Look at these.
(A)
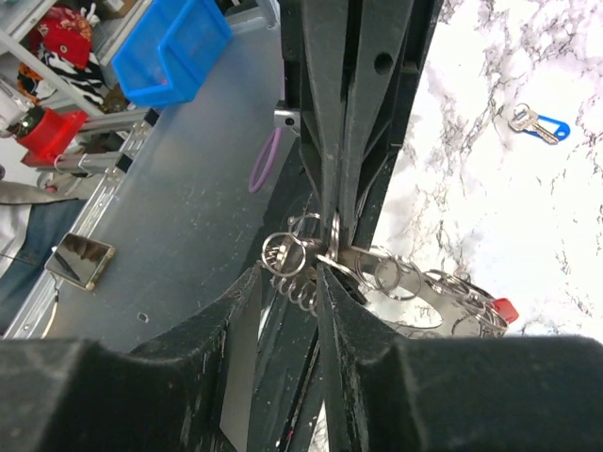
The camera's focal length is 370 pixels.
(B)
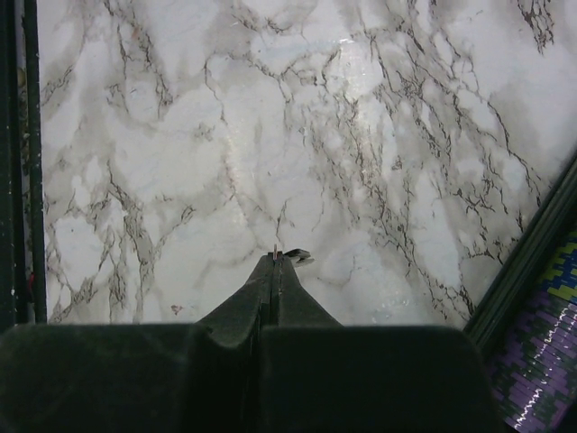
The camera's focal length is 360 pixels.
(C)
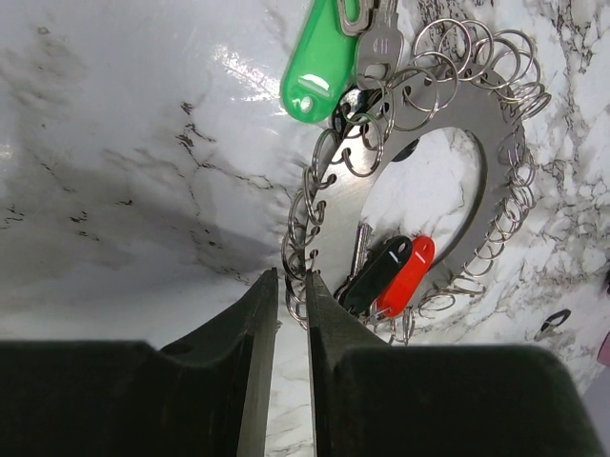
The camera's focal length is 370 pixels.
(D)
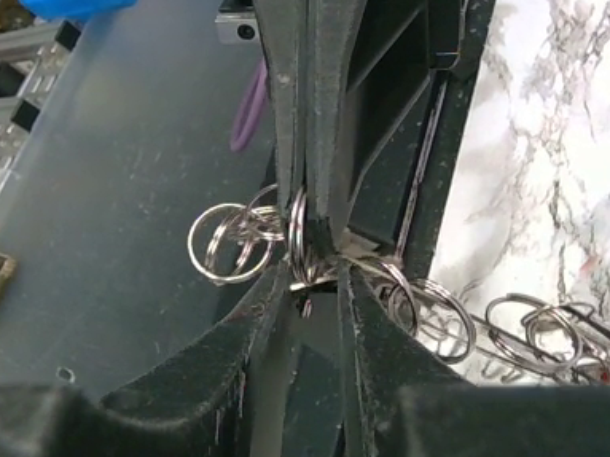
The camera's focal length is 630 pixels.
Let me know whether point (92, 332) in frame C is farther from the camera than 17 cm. no
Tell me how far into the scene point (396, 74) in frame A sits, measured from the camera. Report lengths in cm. 18.1 cm
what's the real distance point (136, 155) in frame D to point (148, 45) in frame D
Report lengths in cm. 15.0 cm
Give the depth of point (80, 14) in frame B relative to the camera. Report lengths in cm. 29.2 cm
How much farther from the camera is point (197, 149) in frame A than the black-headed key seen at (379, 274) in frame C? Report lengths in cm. 45.0 cm
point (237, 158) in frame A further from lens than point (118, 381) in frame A yes
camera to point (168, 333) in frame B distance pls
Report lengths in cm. 3.4 cm
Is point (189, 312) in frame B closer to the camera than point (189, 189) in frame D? yes
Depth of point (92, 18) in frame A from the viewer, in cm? 175.6 cm
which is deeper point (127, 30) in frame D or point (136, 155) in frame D point (127, 30) in frame D
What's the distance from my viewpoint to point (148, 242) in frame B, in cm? 26.1 cm
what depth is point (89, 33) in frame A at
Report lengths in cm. 171.5 cm
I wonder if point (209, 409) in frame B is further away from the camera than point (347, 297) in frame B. no
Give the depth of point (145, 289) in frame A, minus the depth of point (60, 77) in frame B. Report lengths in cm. 23.2 cm
